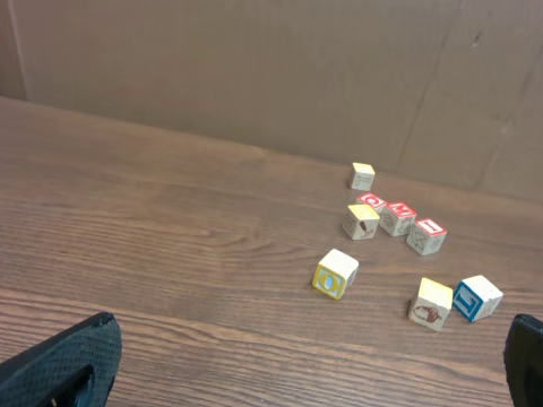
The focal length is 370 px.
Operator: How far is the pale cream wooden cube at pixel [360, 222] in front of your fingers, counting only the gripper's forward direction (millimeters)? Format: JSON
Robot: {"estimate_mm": 296}
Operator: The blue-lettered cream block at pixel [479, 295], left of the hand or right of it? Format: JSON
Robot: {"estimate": "right"}
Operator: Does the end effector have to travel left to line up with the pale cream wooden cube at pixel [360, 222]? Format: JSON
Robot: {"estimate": false}
